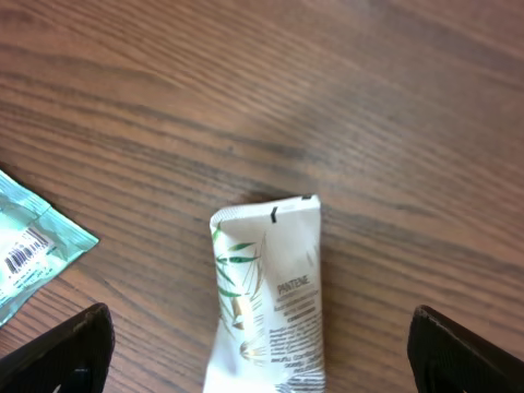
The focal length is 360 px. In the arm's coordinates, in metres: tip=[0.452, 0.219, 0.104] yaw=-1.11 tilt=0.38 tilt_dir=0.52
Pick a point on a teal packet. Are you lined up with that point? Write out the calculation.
Teal packet: pixel (1, 243)
Going straight down, the gripper lands at: (263, 245)
Gap right in the picture ~ -0.142 m
Gap up in the picture ~ 0.002 m
Picture right, in the arm's axes = (cos(yaw), sin(yaw)) = (cos(-1.11), sin(-1.11)) = (0.445, -0.896)
Picture up, in the arm's axes = (-sin(yaw), cos(yaw)) = (0.896, 0.445)
Move = gap right * picture right + gap up * picture up = -0.142 * (0.445, -0.896) + 0.002 * (0.896, 0.445) = (-0.061, 0.128) m
Goal = tip + move = (0.452, 0.219) + (-0.061, 0.128) = (0.391, 0.347) m
Length of the move = sqrt((-0.061)**2 + 0.128**2) = 0.142 m
Lined up (within 0.02 m)? 0.142 >= 0.02, so no
